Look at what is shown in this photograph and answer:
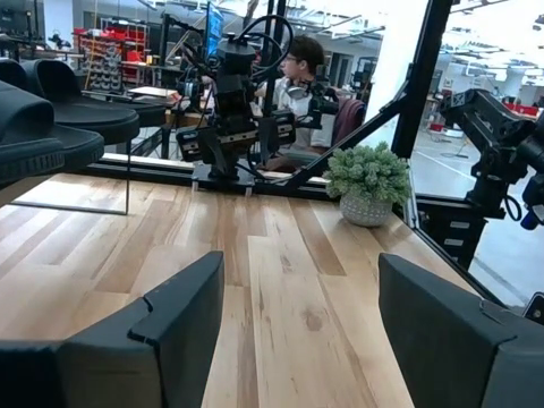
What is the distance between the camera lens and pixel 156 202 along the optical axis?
2.122 ft

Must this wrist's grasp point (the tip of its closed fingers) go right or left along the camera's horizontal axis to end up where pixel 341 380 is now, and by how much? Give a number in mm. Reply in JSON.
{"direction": "right", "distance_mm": 51}

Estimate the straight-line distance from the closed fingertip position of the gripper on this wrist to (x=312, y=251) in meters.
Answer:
0.451

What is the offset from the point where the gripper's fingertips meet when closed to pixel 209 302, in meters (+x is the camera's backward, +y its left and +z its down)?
(0.022, 0.025, 0.003)

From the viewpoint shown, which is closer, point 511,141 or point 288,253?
point 288,253

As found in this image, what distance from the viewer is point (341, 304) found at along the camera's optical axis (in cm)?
43.5

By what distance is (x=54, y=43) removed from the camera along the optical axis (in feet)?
15.127

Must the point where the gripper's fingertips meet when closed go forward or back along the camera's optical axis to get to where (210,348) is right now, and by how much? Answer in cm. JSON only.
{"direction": "back", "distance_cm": 1.8}

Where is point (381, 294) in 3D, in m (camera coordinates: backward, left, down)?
(-0.101, -0.030, 0.025)

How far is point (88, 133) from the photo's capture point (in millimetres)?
300

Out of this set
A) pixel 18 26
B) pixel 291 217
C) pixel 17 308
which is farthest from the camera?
pixel 18 26

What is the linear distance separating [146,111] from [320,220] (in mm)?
363

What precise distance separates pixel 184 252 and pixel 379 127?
0.477 meters

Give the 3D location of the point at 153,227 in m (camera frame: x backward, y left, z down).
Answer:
(-0.553, 0.178, 0.035)

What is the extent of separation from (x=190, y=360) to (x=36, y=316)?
34.2 cm

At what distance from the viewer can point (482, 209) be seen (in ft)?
2.744

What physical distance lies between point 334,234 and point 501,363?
578 mm

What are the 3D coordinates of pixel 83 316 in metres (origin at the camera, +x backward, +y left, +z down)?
(-0.352, 0.182, 0.109)

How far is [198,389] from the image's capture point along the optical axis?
0.083 meters

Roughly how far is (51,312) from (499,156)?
2.838ft

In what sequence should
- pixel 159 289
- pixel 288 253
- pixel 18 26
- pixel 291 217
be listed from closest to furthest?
pixel 159 289, pixel 288 253, pixel 291 217, pixel 18 26

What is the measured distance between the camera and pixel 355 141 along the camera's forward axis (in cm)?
75.7

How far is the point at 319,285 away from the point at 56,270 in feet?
1.020

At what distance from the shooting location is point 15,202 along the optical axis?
22.10 inches

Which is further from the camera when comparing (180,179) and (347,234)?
(180,179)

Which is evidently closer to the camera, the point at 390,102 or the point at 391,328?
the point at 391,328

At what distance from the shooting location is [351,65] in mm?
4322
